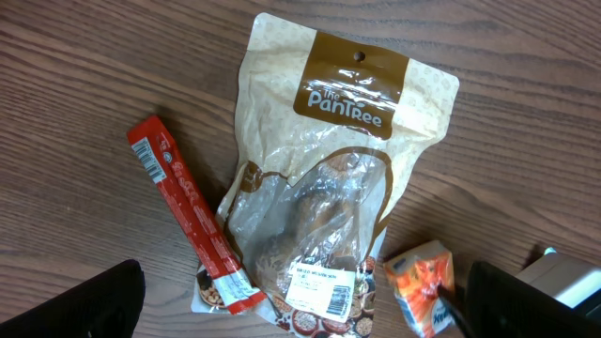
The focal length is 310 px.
| depth to the tan pouch located at (x=330, y=178) | 213 mm |
| depth to the point at (x=475, y=278) | 88 mm |
| depth to the point at (x=171, y=202) | 219 mm |
| depth to the point at (x=206, y=211) | 216 mm |
| depth to the point at (x=217, y=245) | 218 mm |
| depth to the point at (x=225, y=239) | 219 mm |
